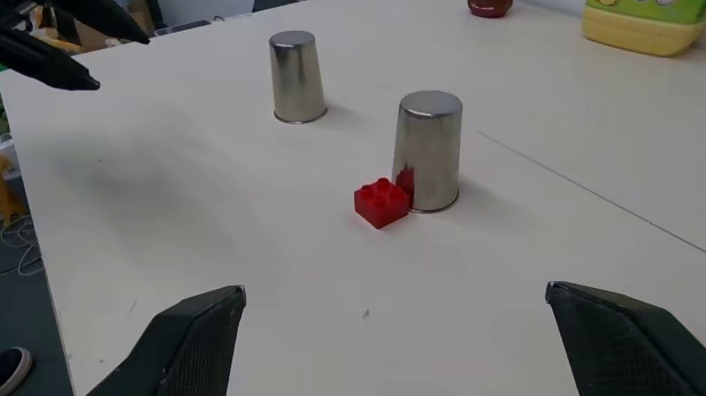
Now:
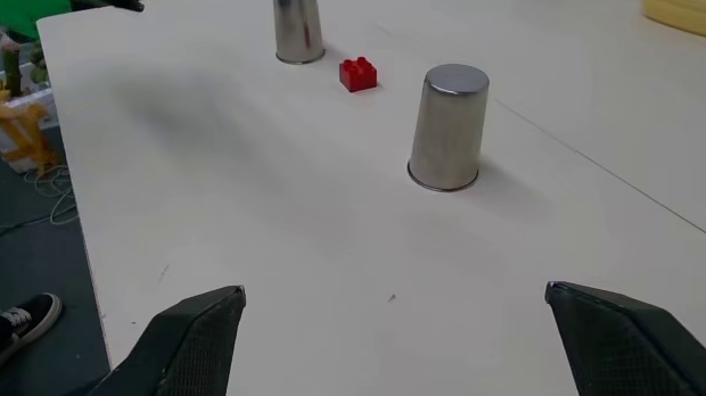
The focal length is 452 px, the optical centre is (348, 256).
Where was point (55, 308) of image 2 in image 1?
[25, 362]
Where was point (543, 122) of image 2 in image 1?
[514, 141]
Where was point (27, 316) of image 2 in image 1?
out of view
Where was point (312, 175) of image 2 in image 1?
[293, 205]
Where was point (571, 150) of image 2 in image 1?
[544, 166]
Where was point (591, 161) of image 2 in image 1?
[564, 175]
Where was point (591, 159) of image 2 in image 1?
[564, 173]
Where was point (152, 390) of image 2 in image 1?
on the gripper
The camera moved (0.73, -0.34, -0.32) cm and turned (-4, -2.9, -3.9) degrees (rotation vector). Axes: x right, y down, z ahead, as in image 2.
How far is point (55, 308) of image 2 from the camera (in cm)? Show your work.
Same point in image 1: (25, 362)
Lens distortion: small
With the camera's turn undone = (25, 362) rotated by (4, 2.9, 3.9) degrees = (57, 306)
Shift in x = 57 − 55 = 2 px, too small to triangulate
Depth by eye ≈ 116.3 cm
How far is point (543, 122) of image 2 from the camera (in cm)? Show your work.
Same point in image 1: (514, 141)
Lens distortion: small
With the camera's turn undone = (514, 141) rotated by (4, 2.9, 3.9) degrees = (553, 117)
Shift in x = 553 − 543 = 10 px
Pixels from centre = 553 − 348 = 205 px
Depth = (focal length × move right − pixels from centre × move ahead) ÷ shift = (452 × 0.73 − 205 × (-0.32)) ÷ 10 = (329.96 − (-65.6)) ÷ 10 = 395.56 ÷ 10 = 39.6 cm
